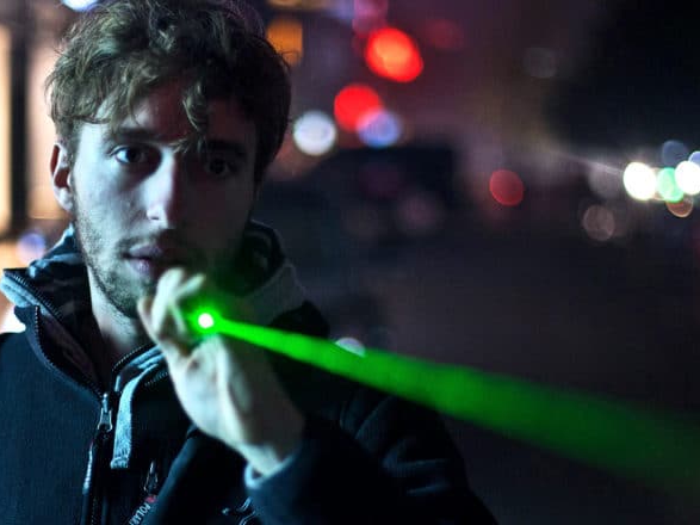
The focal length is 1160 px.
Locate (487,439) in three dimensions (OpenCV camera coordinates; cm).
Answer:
(114, 147, 964)

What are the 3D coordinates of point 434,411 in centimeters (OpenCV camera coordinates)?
(16, 27, 214)

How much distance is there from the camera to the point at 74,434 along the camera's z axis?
223cm

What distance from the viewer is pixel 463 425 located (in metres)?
10.0

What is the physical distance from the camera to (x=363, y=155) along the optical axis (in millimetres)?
31170

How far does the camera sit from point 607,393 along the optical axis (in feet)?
38.4

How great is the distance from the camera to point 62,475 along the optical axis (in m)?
2.18

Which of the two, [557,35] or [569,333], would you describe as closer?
[569,333]

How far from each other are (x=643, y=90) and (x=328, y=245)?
844 inches

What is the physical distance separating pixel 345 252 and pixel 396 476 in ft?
29.9

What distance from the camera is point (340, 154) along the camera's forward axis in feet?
100

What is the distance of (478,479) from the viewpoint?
8359mm

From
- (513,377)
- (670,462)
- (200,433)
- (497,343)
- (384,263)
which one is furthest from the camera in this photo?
(384,263)

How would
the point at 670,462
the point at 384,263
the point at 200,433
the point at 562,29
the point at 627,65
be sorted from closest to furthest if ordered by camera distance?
the point at 200,433 → the point at 670,462 → the point at 384,263 → the point at 627,65 → the point at 562,29

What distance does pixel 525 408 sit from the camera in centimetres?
1096

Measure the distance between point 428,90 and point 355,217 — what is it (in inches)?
1069

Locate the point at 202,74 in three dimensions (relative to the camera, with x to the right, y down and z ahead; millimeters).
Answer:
(-272, -345, 2141)

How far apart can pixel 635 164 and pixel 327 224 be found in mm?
30181

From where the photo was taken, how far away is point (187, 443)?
208 centimetres

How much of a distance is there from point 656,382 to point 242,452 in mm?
11067

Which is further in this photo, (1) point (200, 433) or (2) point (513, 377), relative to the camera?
(2) point (513, 377)

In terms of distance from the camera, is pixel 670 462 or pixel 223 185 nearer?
pixel 223 185

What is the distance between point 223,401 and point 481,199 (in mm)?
60940
